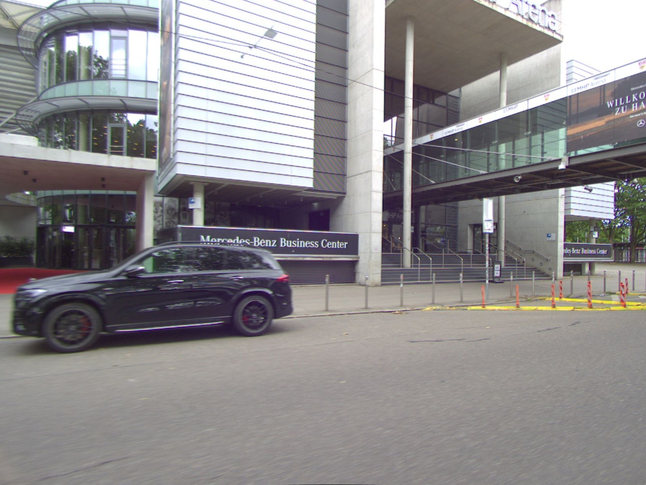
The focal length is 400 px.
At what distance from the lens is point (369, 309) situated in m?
11.7

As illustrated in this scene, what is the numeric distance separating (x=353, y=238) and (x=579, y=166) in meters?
10.1

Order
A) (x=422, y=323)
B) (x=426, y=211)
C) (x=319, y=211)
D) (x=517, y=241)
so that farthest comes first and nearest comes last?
(x=426, y=211), (x=517, y=241), (x=319, y=211), (x=422, y=323)

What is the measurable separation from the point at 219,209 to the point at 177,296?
1674cm

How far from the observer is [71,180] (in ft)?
59.7

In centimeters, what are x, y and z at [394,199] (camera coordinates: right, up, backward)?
(508, 290, -2798)

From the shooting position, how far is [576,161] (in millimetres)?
15568

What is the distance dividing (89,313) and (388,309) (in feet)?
25.9

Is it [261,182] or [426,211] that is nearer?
[261,182]

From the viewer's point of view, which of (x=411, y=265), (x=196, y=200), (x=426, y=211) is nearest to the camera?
(x=196, y=200)

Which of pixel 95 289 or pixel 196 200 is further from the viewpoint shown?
pixel 196 200

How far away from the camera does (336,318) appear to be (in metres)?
9.87

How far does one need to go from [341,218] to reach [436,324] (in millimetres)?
11861

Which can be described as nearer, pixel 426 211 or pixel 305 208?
pixel 305 208

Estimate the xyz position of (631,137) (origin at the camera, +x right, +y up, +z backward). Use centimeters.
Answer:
(1002, 326, -1262)

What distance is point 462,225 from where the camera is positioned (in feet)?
103

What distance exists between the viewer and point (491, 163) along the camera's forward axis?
739 inches

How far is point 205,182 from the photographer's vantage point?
16815 millimetres

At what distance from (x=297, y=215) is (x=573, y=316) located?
17.5 meters

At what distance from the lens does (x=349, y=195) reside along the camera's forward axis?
19537 mm

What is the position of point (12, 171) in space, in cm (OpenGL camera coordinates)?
(-1219, 268, -1601)

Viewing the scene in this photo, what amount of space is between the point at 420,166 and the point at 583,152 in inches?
377

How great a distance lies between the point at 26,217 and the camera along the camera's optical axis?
2926 cm
